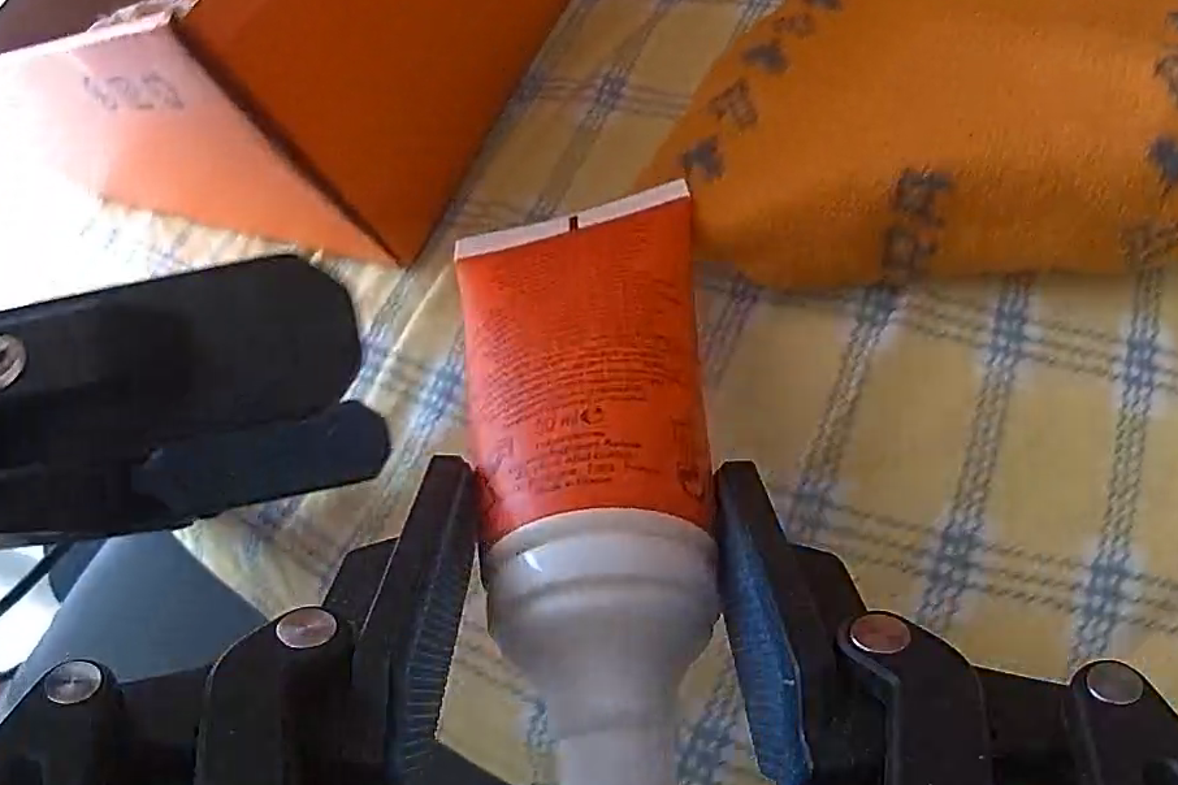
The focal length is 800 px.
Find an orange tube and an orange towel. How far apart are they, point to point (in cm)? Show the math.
Orange tube: pixel (584, 385), depth ≈ 12.2 cm
Orange towel: pixel (996, 74), depth ≈ 13.5 cm
Difference in the image plane ≈ 9.6 cm
Depth difference = 13.5 − 12.2 = 1.3 cm
Distance = √(difference in the image plane² + depth difference²) = √(9.6² + 1.3²) = 9.7 cm
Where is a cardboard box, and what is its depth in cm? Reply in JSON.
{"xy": [324, 98], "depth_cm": 17.8}
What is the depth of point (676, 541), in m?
0.11
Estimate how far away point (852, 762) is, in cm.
6.5
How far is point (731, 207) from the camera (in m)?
0.16
